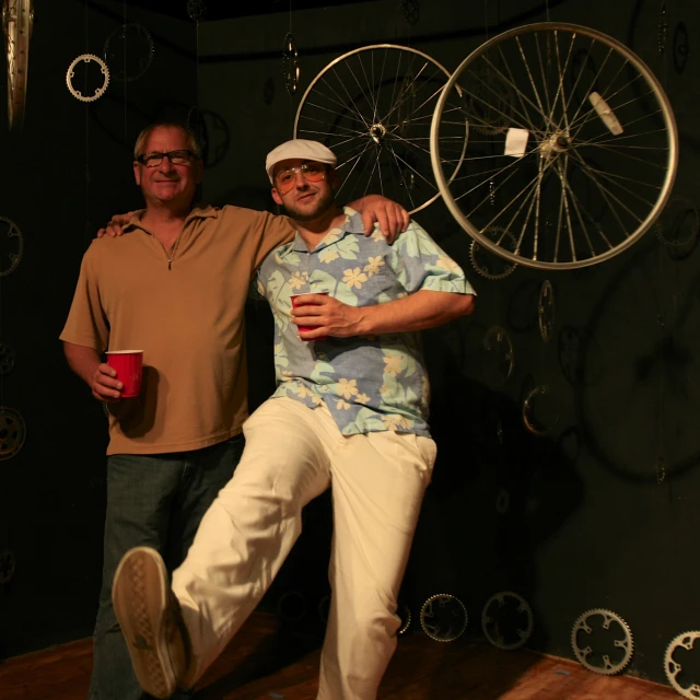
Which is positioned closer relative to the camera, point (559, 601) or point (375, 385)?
point (375, 385)

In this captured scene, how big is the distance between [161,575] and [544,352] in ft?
6.58

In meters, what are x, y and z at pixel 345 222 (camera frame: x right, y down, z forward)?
(-0.02, -0.40, 2.84)

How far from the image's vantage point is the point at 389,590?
8.14ft

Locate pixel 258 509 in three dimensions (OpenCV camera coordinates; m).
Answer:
(-0.24, 0.42, 2.34)

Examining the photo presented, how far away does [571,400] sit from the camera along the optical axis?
11.2 ft

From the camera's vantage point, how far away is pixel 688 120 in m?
3.01

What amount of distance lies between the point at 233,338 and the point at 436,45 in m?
1.57

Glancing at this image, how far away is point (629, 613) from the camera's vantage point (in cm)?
322

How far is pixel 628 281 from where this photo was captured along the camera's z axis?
10.6ft

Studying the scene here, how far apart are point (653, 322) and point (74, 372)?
83.9 inches

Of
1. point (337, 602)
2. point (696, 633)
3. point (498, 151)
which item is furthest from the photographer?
point (498, 151)

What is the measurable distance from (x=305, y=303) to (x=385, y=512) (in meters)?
0.63

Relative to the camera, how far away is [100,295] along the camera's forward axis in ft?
10.0

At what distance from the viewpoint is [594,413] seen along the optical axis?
11.0ft

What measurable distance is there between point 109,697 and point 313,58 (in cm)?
265

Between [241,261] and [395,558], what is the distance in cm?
115

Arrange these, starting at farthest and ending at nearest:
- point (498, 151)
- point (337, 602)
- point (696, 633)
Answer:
point (498, 151), point (696, 633), point (337, 602)

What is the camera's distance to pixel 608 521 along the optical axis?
3.29 metres

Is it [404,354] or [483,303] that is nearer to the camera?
[404,354]

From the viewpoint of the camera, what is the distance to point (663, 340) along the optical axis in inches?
123

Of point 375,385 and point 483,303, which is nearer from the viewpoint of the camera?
point 375,385

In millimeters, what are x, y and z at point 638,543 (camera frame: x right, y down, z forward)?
(1032, 691, 3203)
